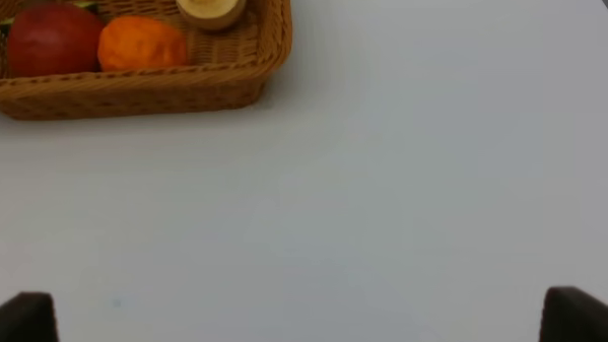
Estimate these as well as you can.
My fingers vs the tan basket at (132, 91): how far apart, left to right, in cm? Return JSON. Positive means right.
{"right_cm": -12.3}
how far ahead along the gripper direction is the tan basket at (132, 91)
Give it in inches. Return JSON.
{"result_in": 14.9}
